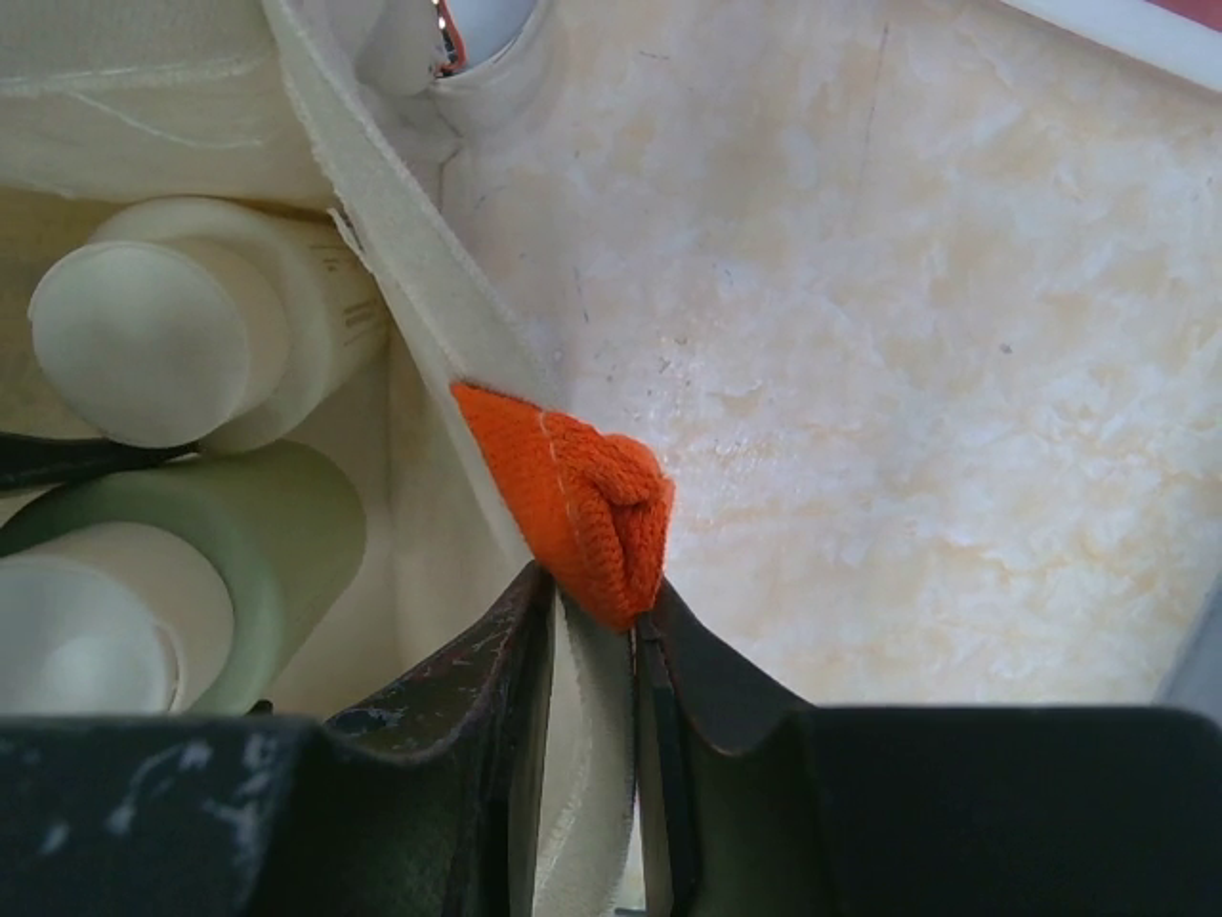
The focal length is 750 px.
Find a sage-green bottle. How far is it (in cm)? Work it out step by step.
Pixel: (273, 514)
Opposite edges: (123, 473), (312, 628)
Apparent span = √((312 - 123)² + (628 - 473)²) = 244 px
Actual span ≈ 5.9 cm
Distance = focal length · actual span / apparent span = 750 · 5.9 / 244 = 18.1 cm
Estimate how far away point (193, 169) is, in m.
0.179
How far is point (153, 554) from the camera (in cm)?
15.1
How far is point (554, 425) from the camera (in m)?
0.118
